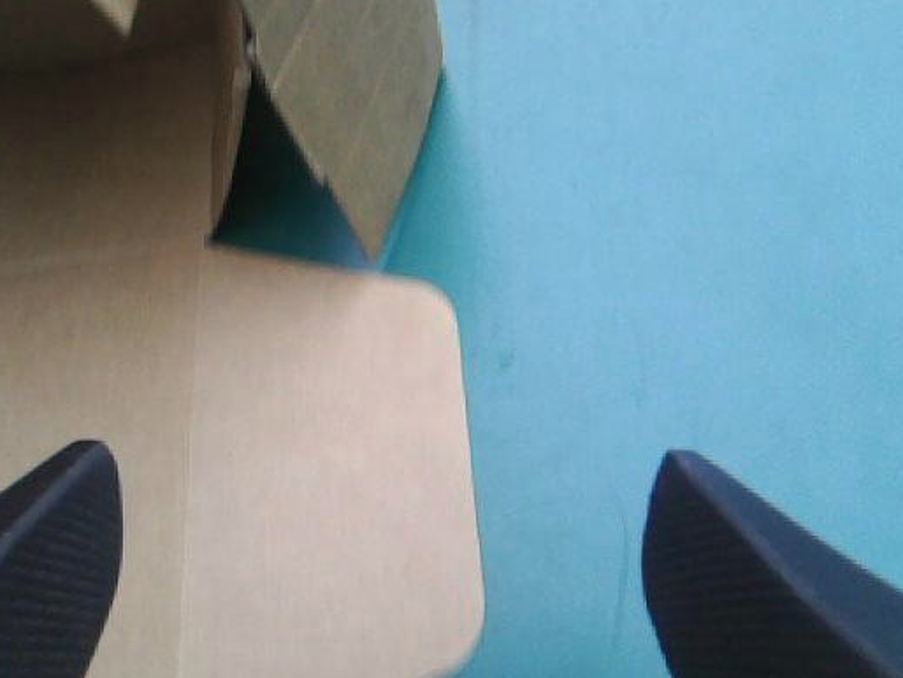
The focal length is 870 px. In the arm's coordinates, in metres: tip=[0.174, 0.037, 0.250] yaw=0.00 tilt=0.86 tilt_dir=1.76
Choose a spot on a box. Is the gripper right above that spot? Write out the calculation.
Box: at (283, 415)
Spot straight below the gripper: (489, 628)
Offset right in the image: about -0.069 m
Offset up in the image: about 0.070 m
Image right, in the arm's axes = (cos(yaw), sin(yaw)) = (cos(0.00), sin(0.00)) = (1.000, 0.000)
Image up, in the arm's axes = (-sin(yaw), cos(yaw)) = (0.000, 1.000)
Move = offset right * image right + offset up * image up = -0.069 * (1.000, 0.000) + 0.070 * (0.000, 1.000) = (-0.069, 0.070) m
Goal = tip + move = (0.174, 0.037) + (-0.069, 0.070) = (0.105, 0.107) m
Distance to move = sqrt((-0.069)^2 + 0.070^2) = 0.098 m
Lined up (within 0.02 m)? 0.098 >= 0.02, so no
